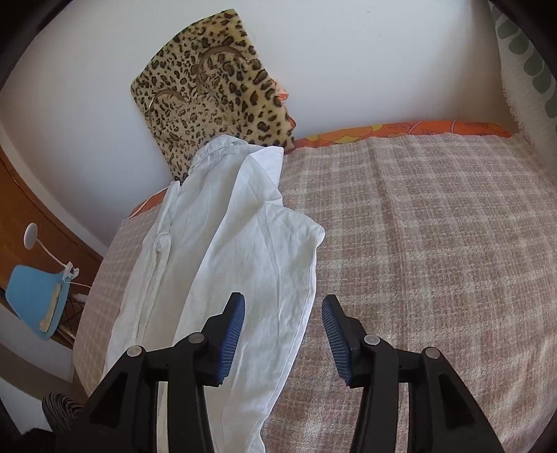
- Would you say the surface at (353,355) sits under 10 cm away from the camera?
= yes
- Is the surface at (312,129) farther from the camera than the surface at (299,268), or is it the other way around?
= surface at (312,129)
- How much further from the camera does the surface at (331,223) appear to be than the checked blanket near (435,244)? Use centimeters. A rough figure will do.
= 7
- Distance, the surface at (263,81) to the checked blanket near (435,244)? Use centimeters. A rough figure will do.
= 37
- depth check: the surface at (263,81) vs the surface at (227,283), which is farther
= surface at (263,81)
